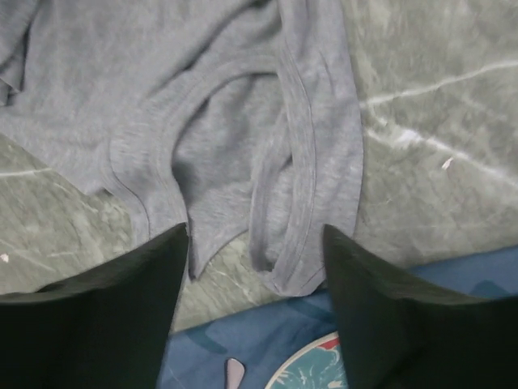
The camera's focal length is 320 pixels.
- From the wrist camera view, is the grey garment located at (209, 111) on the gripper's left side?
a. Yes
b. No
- a
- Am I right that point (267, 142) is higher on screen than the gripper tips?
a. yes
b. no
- a
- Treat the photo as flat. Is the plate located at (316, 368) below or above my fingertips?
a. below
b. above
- a
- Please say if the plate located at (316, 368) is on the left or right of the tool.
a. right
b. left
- a
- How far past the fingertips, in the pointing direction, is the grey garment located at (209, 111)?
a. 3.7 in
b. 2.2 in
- a
